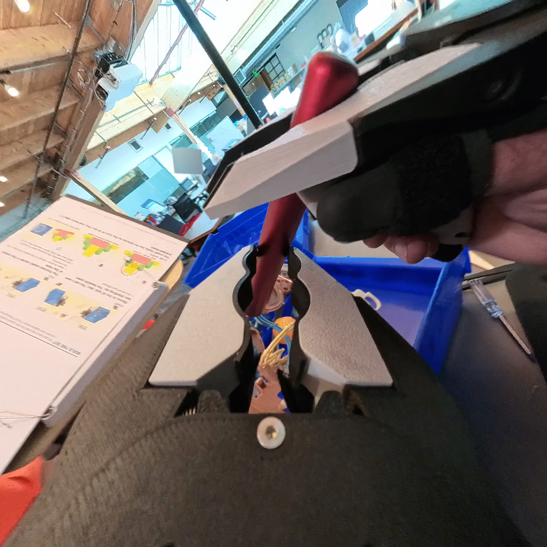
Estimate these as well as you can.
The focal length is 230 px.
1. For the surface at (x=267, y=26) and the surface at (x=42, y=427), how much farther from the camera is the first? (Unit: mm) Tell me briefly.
The surface at (x=267, y=26) is farther by 4620 mm.
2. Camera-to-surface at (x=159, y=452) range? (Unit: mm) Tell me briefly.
Approximately 46 mm.
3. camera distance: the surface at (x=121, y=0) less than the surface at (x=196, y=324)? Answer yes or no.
no
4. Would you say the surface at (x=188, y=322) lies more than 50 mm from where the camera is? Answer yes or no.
yes
